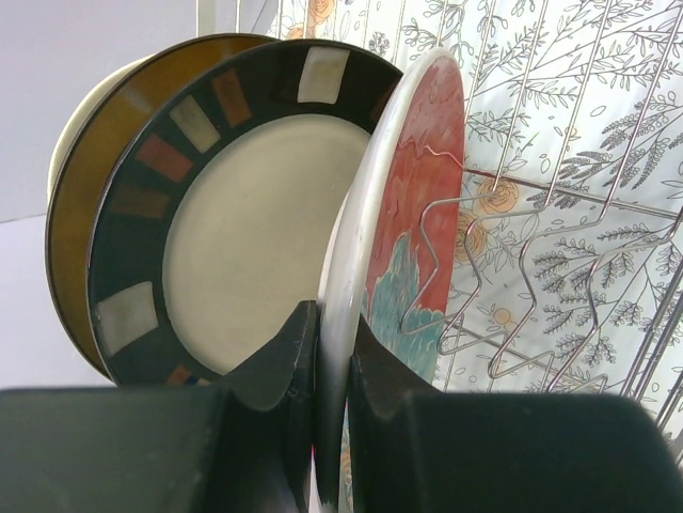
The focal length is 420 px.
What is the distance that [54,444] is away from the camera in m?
0.03

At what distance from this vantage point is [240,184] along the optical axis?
0.663 ft

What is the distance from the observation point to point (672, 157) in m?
0.22

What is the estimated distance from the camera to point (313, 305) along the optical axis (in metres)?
0.14

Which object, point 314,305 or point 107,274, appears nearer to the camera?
point 314,305

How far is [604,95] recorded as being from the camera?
23.0cm

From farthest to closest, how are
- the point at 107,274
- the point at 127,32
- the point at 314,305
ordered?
the point at 127,32
the point at 107,274
the point at 314,305

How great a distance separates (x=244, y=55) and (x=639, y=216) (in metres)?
0.23

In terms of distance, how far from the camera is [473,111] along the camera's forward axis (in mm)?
276

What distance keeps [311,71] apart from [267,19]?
8.46 inches

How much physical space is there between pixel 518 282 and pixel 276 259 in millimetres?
170

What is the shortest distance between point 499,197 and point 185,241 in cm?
20.3

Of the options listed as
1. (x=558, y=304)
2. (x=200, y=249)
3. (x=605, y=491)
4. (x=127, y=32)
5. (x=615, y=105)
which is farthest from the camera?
(x=127, y=32)

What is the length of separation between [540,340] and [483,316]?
4.1 cm

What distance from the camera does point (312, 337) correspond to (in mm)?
111

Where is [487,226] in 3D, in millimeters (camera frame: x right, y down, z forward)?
(107, -24, 291)

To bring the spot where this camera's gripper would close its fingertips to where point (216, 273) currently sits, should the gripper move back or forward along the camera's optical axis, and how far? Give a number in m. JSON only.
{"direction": "forward", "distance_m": 0.062}

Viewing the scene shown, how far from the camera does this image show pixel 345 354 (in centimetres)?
10.9

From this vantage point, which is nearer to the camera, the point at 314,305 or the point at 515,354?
the point at 314,305

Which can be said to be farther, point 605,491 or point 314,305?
point 314,305

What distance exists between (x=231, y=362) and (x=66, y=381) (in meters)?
0.23

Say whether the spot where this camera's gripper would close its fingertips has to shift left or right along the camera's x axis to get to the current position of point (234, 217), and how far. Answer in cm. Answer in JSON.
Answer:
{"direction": "left", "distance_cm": 4.8}

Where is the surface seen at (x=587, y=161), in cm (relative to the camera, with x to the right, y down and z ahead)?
(15.0, -5.8, 24.4)

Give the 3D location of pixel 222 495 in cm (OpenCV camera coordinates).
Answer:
(-1.1, 2.4, 4.2)

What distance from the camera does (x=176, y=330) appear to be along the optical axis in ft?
0.68

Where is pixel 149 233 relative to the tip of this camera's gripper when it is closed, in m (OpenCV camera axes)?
(-0.077, -0.029, 0.028)

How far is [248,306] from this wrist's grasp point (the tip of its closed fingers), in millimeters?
95
